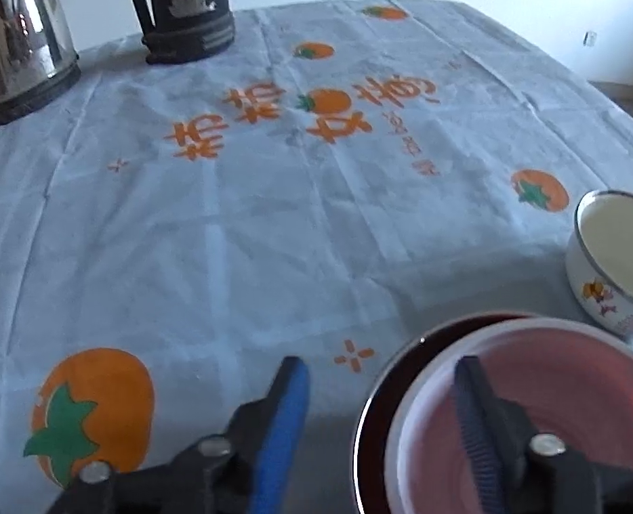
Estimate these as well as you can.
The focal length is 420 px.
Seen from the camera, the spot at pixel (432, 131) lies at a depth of 35.9 centimeters.
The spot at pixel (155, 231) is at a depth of 28.8 centimeters.
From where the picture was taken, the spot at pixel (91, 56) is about 57.5 centimeters away.
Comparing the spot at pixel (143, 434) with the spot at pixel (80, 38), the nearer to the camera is the spot at pixel (143, 434).
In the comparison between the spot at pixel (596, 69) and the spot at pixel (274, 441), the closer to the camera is the spot at pixel (274, 441).
